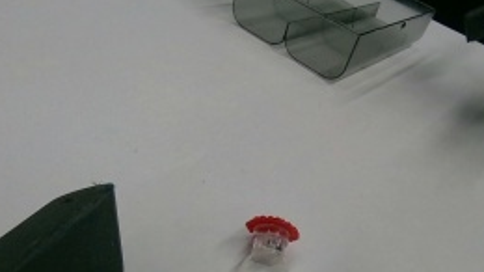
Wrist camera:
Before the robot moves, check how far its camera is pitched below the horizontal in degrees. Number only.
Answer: 38
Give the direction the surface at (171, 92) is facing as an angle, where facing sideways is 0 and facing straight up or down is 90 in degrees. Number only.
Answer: 90
